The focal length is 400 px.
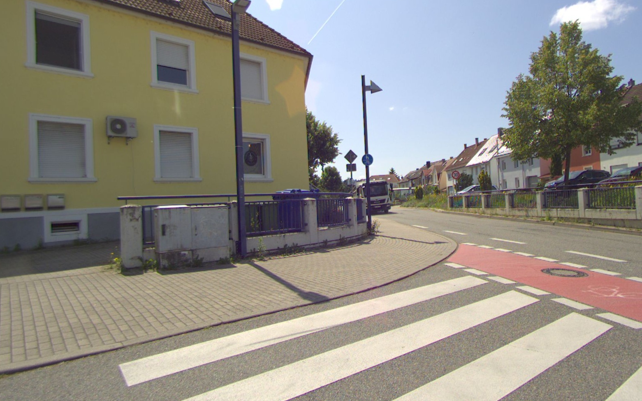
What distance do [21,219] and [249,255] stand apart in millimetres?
6857

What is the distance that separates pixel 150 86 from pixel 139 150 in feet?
6.95

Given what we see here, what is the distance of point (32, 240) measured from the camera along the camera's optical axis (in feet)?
38.1

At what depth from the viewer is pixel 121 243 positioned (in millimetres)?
7973

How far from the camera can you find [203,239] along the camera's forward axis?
852cm

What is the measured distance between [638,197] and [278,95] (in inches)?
551

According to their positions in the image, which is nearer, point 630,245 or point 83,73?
point 630,245

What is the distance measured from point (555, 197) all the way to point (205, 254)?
1779 centimetres

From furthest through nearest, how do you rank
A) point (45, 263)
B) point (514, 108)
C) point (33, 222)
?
1. point (514, 108)
2. point (33, 222)
3. point (45, 263)

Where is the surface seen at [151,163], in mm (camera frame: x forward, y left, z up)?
(13714, 5525, 1181)

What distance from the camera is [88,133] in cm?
1260

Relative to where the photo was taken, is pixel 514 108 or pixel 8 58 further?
pixel 514 108

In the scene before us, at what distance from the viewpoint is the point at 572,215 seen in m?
16.4

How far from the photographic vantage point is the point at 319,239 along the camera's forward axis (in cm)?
1095

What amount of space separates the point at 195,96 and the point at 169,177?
116 inches

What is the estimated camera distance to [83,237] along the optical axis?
1235cm

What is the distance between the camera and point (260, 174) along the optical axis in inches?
638

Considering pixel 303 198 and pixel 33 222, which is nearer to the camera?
pixel 303 198

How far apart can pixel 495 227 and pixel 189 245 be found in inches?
446

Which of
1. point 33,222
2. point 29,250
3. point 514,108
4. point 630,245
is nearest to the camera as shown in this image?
point 630,245

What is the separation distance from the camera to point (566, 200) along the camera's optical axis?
17.7 metres

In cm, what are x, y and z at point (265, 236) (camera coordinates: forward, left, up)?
(976, 131, -82)

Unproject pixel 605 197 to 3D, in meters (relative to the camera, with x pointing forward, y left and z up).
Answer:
(15.46, -11.44, 0.11)
